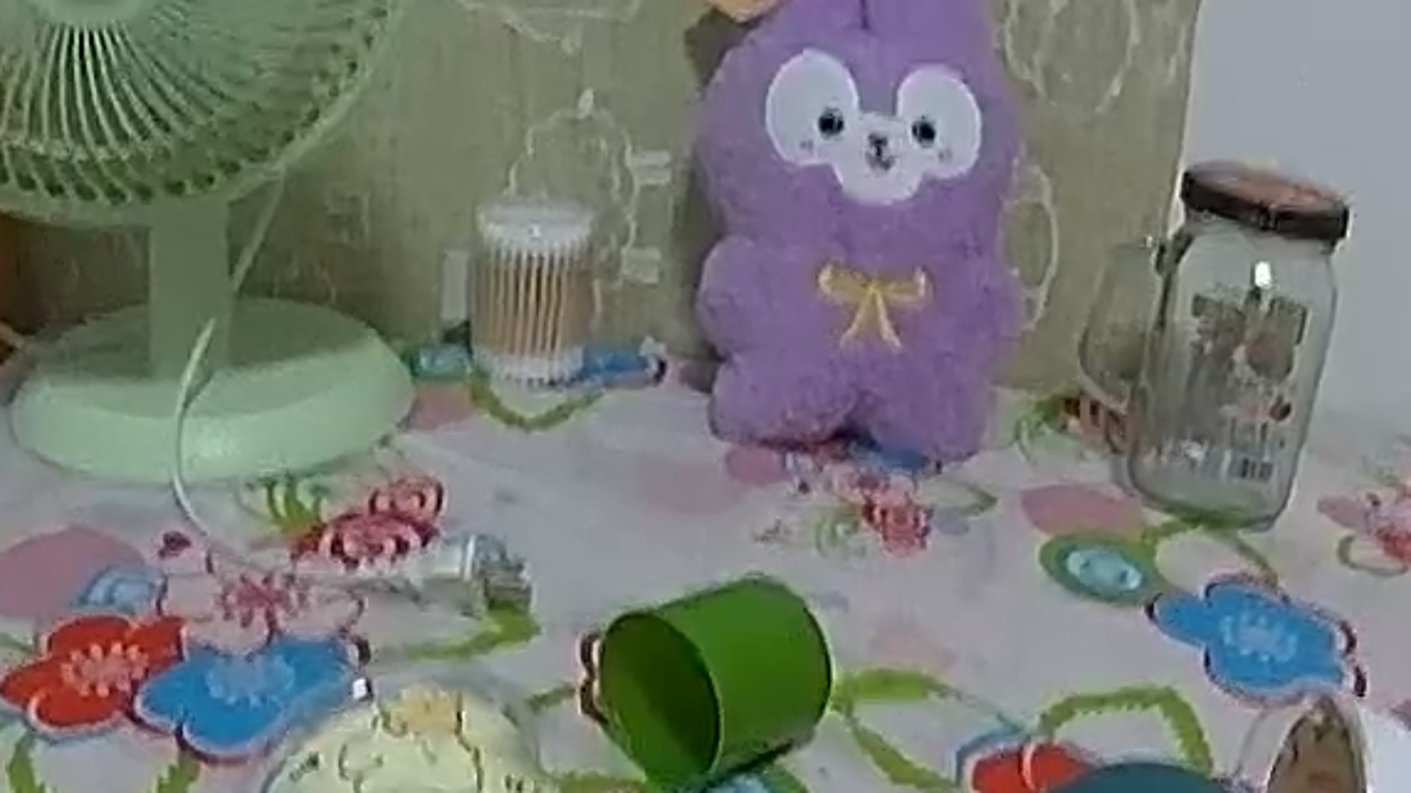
**A tight bounding box around the jar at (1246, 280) must grow to also include the green cup. Which side edge has to be pushed outward, the left or right one?**
left

**Cropping steadily from the right border, which object starts losing pixels first: the purple plush or the jar?**
the jar

**If the photo is cropped starting at the upper edge, would the purple plush be removed before the green cup?**
yes

**Which of the green cup or the purple plush would leave less free room in a box after being packed?**
the purple plush

**Is it a mistake to try to cover the green cup with a cloth cut exactly to the outline of the purple plush?**
no

